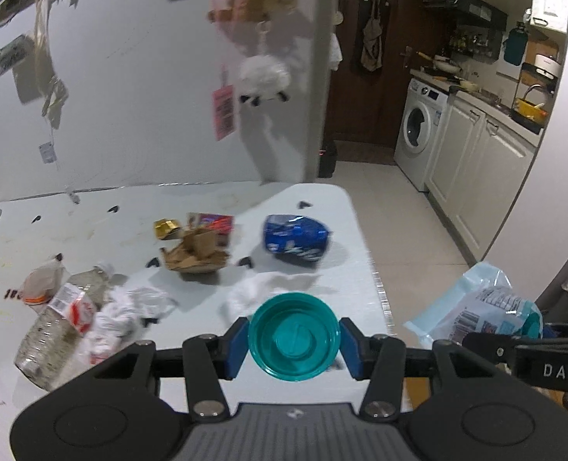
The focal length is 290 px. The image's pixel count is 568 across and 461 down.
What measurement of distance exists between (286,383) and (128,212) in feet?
1.576

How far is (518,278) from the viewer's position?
39.94 inches

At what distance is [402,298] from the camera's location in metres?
1.334

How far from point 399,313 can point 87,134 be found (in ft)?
4.573

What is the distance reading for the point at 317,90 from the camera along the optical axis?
1.776 ft

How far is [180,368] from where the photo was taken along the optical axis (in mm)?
89

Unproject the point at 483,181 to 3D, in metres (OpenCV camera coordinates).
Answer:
(1.126, -0.310, 1.351)

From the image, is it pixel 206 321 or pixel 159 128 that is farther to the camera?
pixel 159 128

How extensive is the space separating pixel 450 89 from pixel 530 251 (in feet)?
3.938

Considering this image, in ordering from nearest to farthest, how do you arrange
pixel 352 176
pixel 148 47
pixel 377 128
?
1. pixel 148 47
2. pixel 352 176
3. pixel 377 128

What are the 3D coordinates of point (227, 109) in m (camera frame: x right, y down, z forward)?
(-0.108, -0.230, 0.507)

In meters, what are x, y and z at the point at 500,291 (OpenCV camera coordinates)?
(0.153, 0.039, 0.159)

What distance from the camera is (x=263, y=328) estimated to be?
141 mm

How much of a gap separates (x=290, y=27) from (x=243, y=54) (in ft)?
0.329

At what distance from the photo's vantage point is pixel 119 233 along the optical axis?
51.1 centimetres

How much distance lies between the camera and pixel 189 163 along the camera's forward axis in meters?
0.613

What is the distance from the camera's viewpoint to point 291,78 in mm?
500

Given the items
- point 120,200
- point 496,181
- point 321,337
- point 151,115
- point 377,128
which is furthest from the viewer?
point 377,128

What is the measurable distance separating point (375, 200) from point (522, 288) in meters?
1.213

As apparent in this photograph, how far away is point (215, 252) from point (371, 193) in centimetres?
183.9

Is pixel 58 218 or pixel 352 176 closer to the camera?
pixel 58 218

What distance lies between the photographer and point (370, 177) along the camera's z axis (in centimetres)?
227.3
